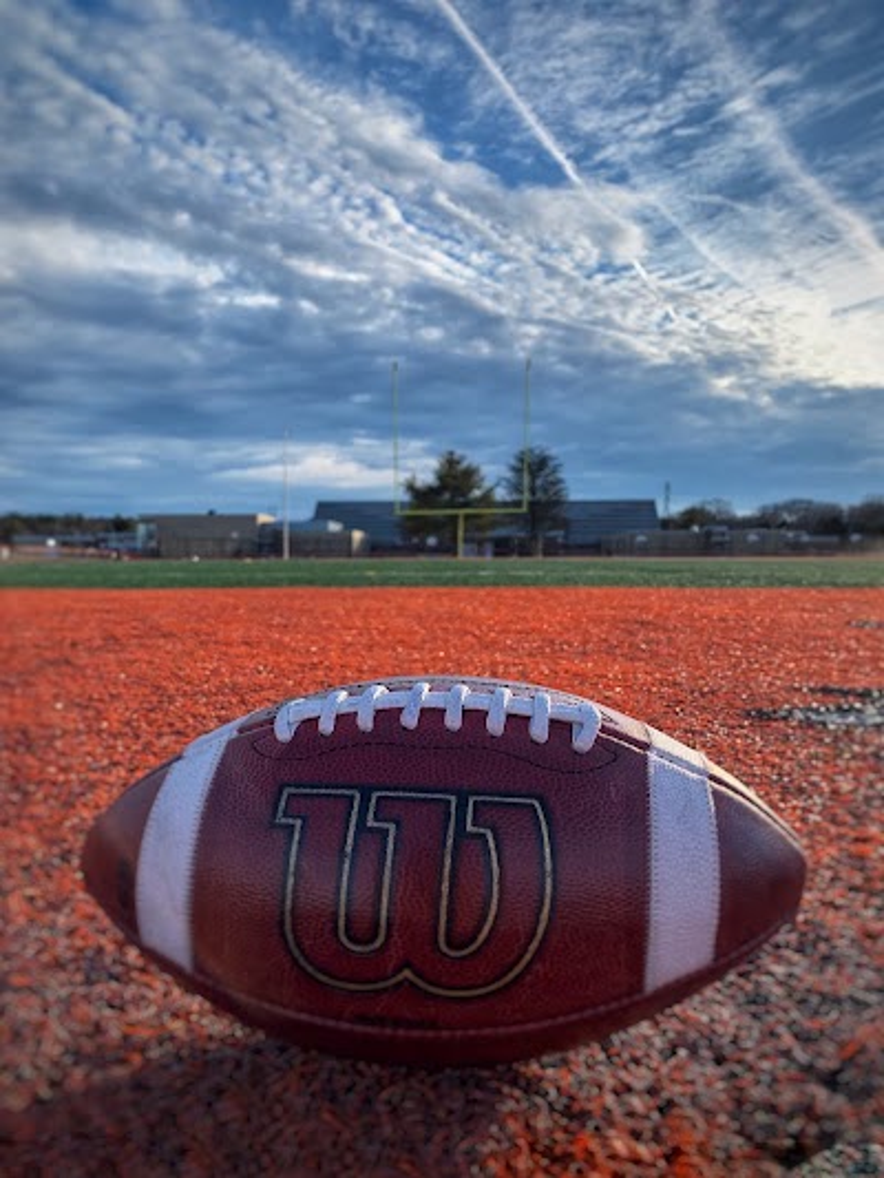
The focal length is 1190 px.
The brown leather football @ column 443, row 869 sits 42cm from the camera.
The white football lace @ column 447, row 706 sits 46cm from the camera.
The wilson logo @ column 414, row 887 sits 42cm from the camera.
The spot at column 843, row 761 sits 60cm from the camera.
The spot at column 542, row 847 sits 43cm from the camera.
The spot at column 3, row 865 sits 55cm from the camera.
